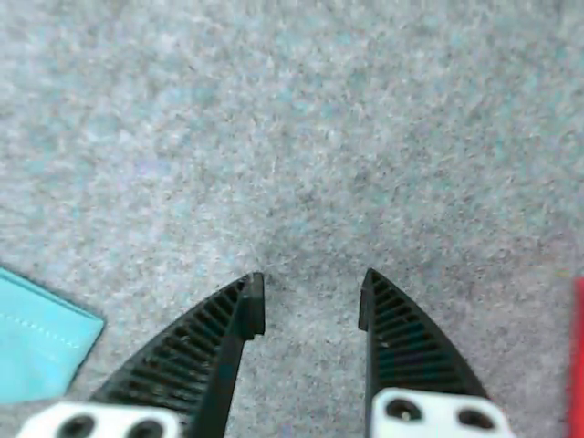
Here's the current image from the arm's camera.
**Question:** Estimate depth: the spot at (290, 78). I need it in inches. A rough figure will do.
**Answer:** 5

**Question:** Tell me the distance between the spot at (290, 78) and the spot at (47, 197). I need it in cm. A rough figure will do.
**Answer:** 8

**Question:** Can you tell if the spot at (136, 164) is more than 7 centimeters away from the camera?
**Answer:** Yes.

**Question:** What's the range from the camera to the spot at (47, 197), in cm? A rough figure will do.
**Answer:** 12

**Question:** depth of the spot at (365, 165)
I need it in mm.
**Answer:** 123

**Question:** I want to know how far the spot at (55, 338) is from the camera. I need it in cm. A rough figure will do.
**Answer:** 13

